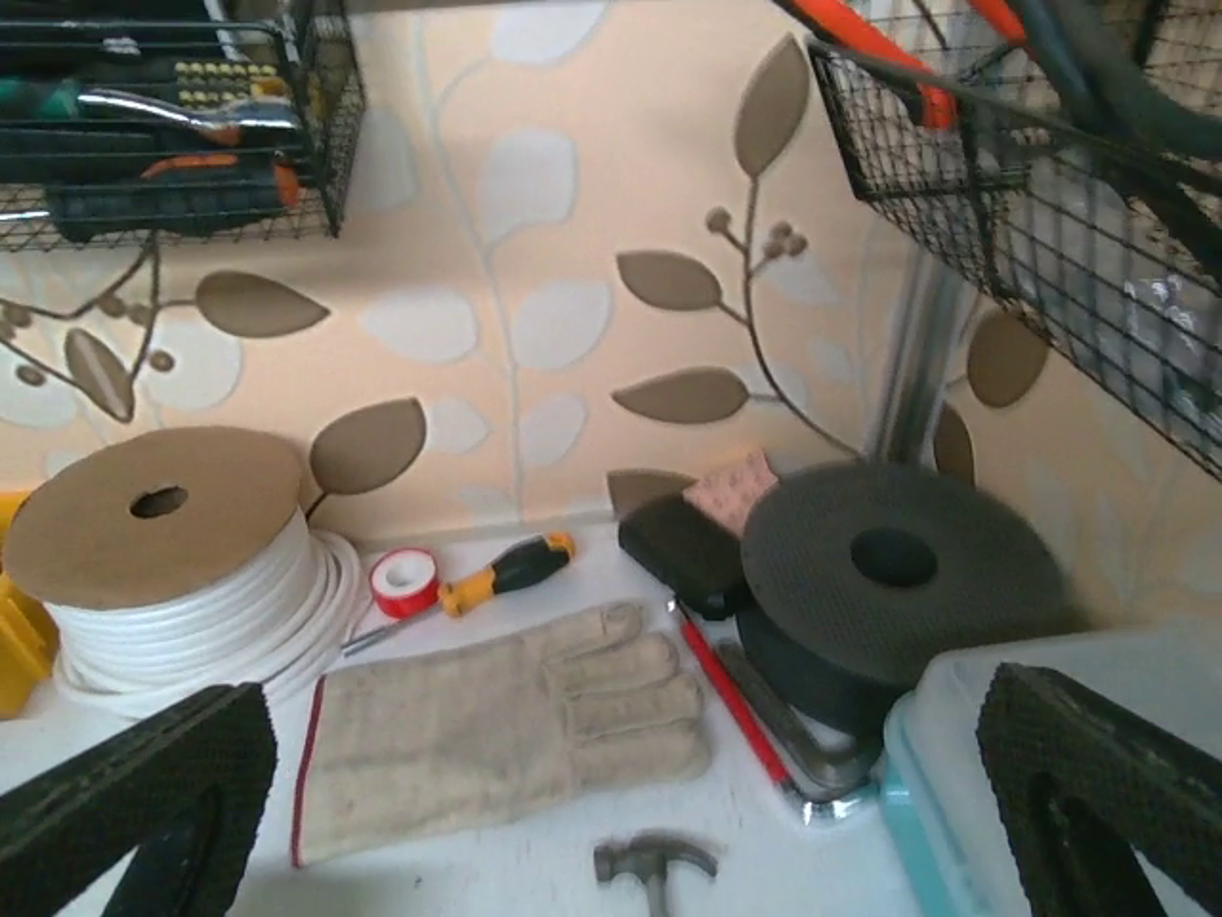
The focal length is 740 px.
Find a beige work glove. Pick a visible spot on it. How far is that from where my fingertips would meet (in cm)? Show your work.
Where the fingertips would meet: at (612, 711), depth ≈ 9.6 cm
Beige work glove: at (497, 728), depth ≈ 44.9 cm
Ahead = object depth − fingertip depth = 44.9 − 9.6 = 35.3 cm
Right of the fingertips ≈ -6.7 cm
Down from the fingertips ≈ 13.3 cm
Distance = √(ahead² + right² + down²) = √(35.3² + (-6.7)² + 13.3²) = 38.3 cm
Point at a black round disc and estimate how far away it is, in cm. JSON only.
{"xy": [898, 566], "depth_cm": 49.5}
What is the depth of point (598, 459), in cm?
62.3
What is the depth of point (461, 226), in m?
0.494
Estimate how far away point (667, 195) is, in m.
0.501
